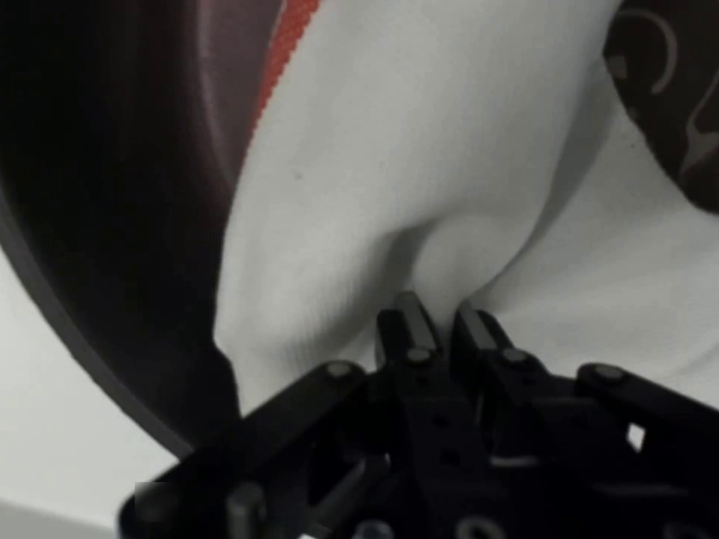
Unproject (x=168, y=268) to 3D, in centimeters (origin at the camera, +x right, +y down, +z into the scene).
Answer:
(-6.1, 0.0, 17.2)

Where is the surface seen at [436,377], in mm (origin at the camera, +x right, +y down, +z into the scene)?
(17, 24, 121)

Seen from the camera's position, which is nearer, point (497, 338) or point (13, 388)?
point (497, 338)

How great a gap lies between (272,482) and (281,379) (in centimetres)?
6.0

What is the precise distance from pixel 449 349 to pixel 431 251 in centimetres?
2.7

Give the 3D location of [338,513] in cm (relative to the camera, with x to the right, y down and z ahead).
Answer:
(-0.5, 5.2, 11.6)

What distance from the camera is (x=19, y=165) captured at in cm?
12.6

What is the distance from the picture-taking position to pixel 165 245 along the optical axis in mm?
172

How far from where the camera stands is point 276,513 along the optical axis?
9.3cm

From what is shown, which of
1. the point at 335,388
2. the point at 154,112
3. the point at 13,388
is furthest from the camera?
the point at 13,388

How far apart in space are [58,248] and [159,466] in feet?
0.525

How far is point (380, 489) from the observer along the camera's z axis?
0.093 metres

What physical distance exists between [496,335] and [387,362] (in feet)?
0.105

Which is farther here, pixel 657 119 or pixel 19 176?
pixel 657 119

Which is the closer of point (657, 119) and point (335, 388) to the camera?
point (335, 388)

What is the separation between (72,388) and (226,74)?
15.4 centimetres

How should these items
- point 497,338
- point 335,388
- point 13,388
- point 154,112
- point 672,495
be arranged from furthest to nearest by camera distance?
point 13,388
point 154,112
point 497,338
point 335,388
point 672,495

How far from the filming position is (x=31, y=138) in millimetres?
130

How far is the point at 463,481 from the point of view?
8.4cm

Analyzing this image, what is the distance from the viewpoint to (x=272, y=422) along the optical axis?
10.4cm

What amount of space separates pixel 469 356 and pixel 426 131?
57mm

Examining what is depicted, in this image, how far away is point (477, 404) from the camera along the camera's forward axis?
0.403 feet

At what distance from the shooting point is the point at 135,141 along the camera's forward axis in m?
0.160
